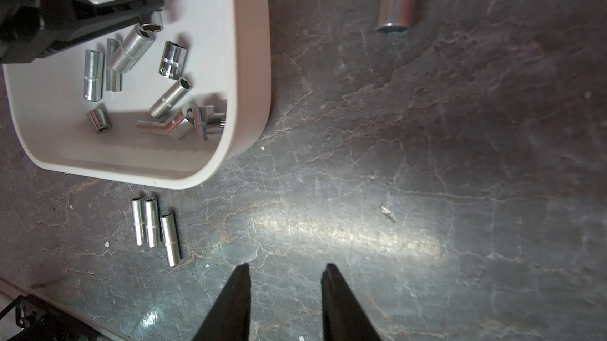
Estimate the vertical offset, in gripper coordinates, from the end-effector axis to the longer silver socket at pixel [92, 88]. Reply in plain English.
Move 2.3 centimetres up.
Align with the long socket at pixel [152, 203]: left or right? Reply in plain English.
Left, that's it.
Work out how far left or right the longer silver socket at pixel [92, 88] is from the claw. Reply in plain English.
Something like 20.4 centimetres left.
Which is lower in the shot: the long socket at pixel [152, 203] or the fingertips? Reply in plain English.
In the shot, the fingertips appear lower than the long socket at pixel [152, 203].
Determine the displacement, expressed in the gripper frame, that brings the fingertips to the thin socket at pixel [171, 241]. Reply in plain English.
It's 11.1 centimetres left, 9.9 centimetres down and 10.9 centimetres forward in the gripper's frame.
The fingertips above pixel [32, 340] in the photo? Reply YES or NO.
YES.
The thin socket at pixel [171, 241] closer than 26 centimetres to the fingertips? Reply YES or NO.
YES
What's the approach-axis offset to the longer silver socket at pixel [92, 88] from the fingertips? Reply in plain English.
18.9 centimetres or so.
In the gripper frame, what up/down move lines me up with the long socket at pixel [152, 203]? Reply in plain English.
The TCP, moving up or down in gripper coordinates to center on the long socket at pixel [152, 203], needs to go 7.2 centimetres down.
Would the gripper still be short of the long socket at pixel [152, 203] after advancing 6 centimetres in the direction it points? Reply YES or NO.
YES
